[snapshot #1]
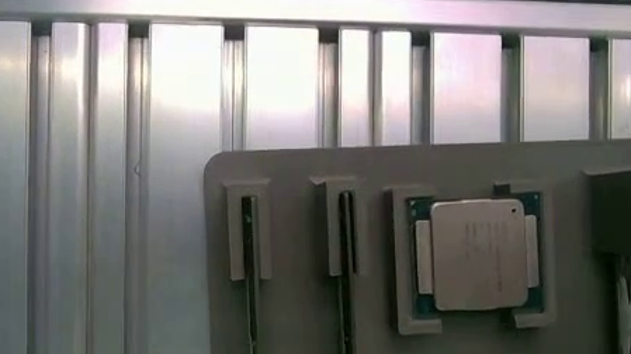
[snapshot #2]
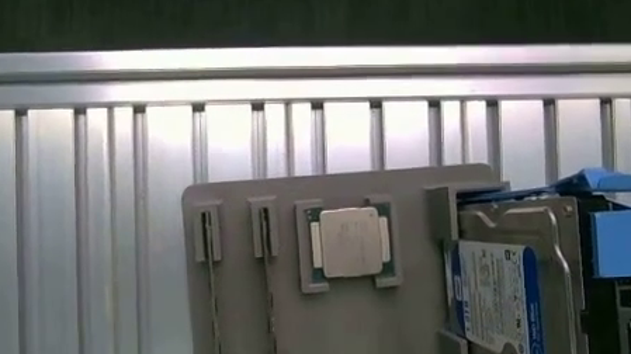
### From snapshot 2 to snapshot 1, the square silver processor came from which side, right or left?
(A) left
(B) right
(A)

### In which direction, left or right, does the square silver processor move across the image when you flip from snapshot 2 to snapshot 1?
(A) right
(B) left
(A)

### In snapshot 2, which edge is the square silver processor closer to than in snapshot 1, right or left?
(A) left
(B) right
(A)

